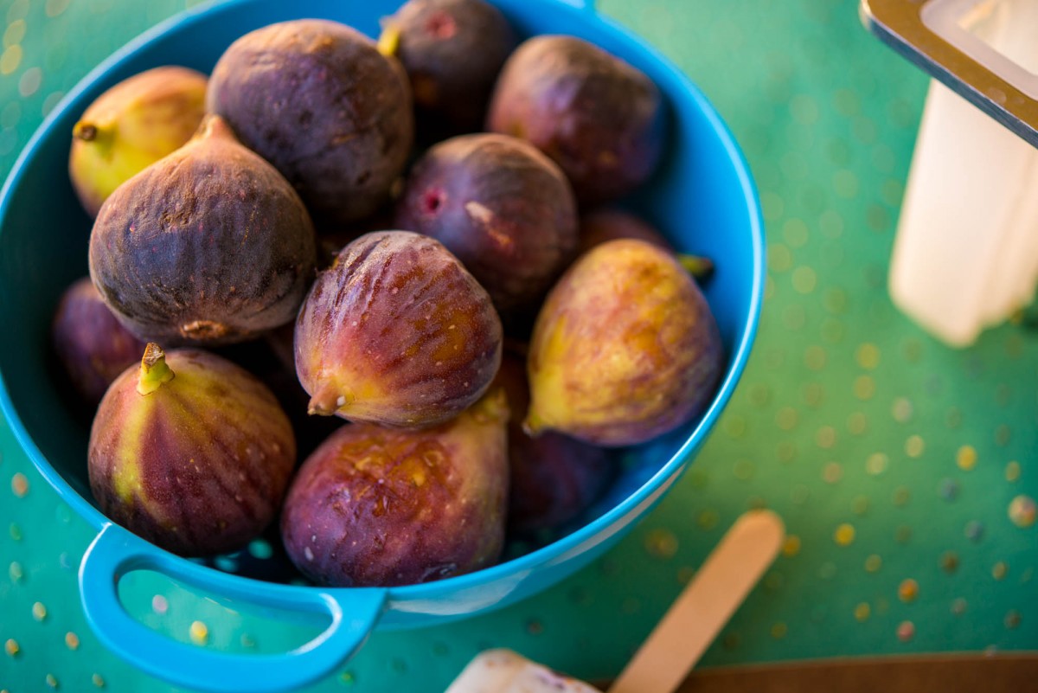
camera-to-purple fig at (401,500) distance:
0.284 m
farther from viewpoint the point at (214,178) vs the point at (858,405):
the point at (858,405)
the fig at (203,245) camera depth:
0.275 m
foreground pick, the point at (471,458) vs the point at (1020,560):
the point at (471,458)
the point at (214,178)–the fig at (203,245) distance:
0.016 m
